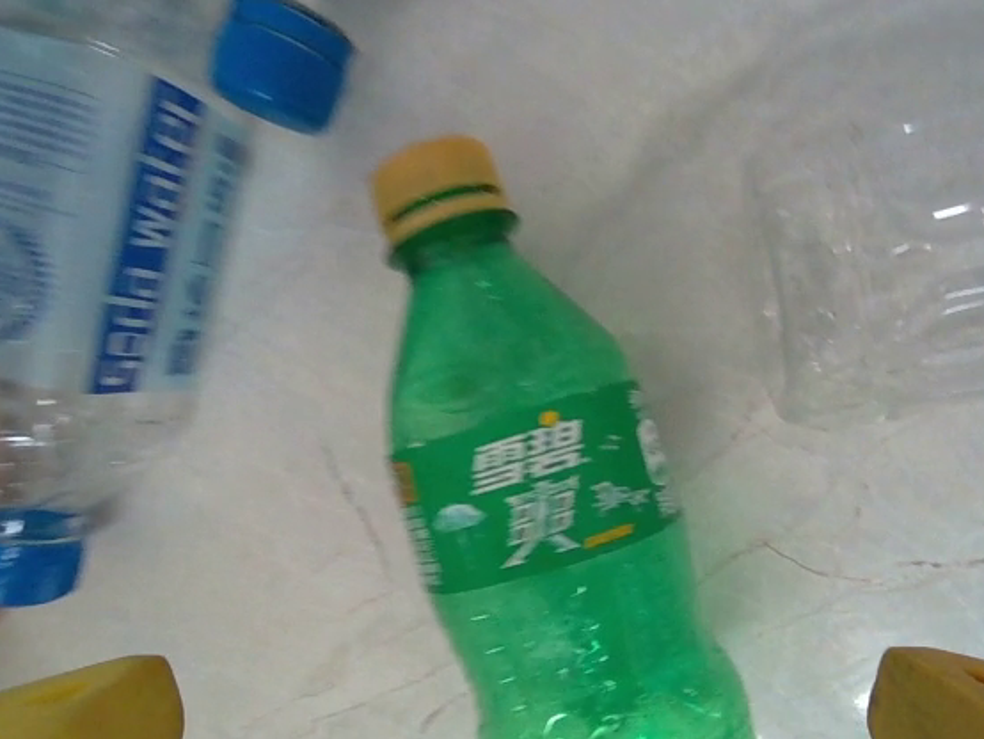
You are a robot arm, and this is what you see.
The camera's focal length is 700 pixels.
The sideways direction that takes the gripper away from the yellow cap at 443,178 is right.
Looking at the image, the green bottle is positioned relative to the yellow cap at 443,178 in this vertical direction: down.
